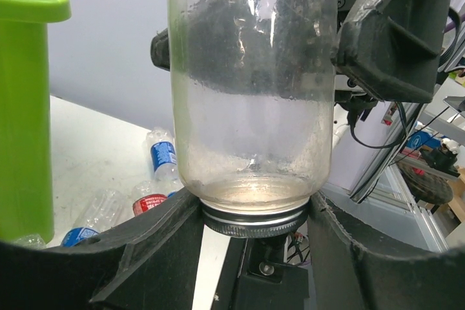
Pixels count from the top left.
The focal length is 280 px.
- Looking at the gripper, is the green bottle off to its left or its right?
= left
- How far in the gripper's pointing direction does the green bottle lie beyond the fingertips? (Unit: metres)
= 0.097
